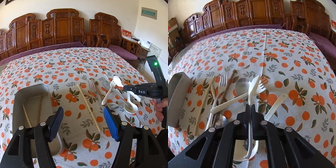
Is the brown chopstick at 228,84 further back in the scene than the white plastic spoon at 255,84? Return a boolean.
true

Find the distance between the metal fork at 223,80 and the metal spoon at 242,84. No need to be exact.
about 70 millimeters

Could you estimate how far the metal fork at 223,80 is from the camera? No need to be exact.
about 225 millimeters

